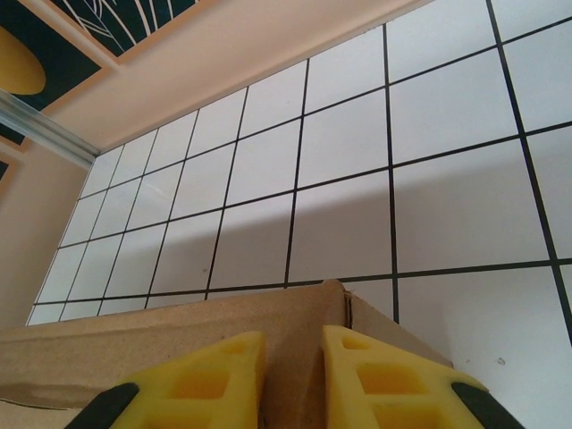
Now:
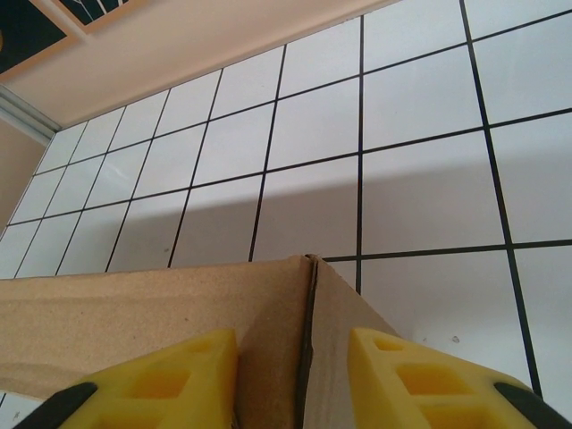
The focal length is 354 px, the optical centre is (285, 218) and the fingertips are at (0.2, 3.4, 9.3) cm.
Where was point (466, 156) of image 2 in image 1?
[502, 167]
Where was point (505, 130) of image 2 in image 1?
[542, 138]
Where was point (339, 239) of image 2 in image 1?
[374, 257]
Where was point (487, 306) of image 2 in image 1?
[534, 326]
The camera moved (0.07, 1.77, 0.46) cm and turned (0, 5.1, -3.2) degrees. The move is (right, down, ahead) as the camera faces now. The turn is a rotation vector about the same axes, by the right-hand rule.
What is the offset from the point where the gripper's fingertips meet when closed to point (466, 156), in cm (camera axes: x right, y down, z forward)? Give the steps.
Match in image 1: (502, 167)
Lens distortion: small
Corrected for the turn = (502, 167) rotated by (0, -5.1, 3.2) degrees = (463, 180)
Shift in y = 180 - 156 = 24 px
Pixels from centre = 180 - 218 = -38 px
Depth = (focal length · move down - pixels from centre · move ahead) / shift = (354 · 1.77 - (-38) · 0.46) / 24 = (626.58 - (-17.48)) / 24 = 644.06 / 24 = 26.8 cm
Right of the camera = (x - centre x) · depth / focal length = (466 - 285) · 26.8 / 354 = 13.7 cm
Down from the camera = (y - centre y) · depth / focal length = (156 - 218) · 26.8 / 354 = -4.7 cm
Offset = (right, down, depth) - fingertips = (13.7, -4.7, 26.8) - (0.2, 3.4, 9.3) = (13.5, -8.1, 17.5) cm
Is that point where the fingertips would close? no
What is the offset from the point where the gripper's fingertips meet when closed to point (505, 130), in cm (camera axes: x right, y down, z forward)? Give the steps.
Match in image 1: (542, 138)
Lens distortion: small
Corrected for the turn = (542, 138) rotated by (0, -5.1, 3.2) degrees = (500, 155)
Shift in y = 155 - 130 = 25 px
Pixels from centre = 155 - 218 = -63 px
Depth = (focal length · move down - pixels from centre · move ahead) / shift = (354 · 1.77 - (-63) · 0.46) / 25 = (626.58 - (-28.98)) / 25 = 655.56 / 25 = 26.2 cm
Right of the camera ≈ 16.5 cm
Down from the camera ≈ -6.5 cm
Offset = (right, down, depth) - fingertips = (16.5, -6.5, 26.2) - (0.2, 3.4, 9.3) = (16.3, -9.9, 16.9) cm
Is that point where the fingertips would close? no
